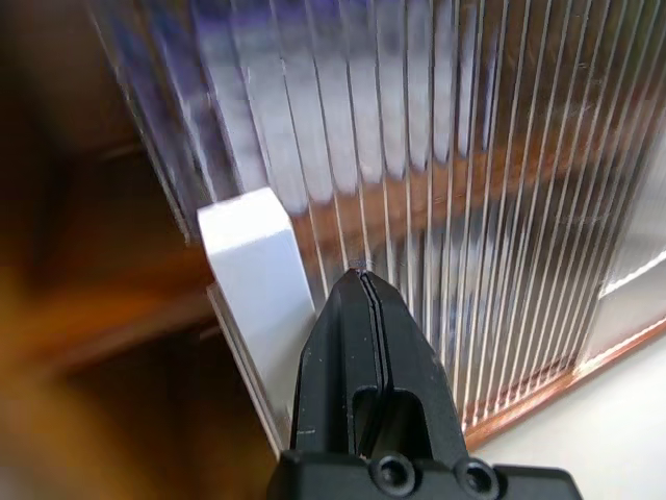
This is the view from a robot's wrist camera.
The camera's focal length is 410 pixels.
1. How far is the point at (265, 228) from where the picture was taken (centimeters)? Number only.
8.4
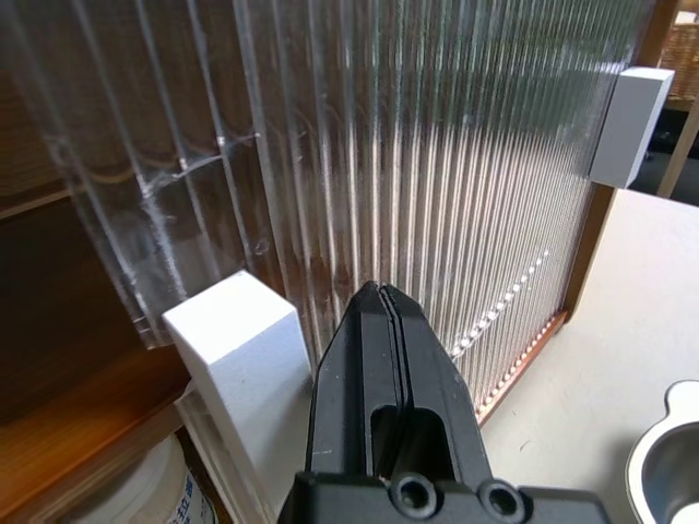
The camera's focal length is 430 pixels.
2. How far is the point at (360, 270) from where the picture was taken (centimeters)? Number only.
11.8
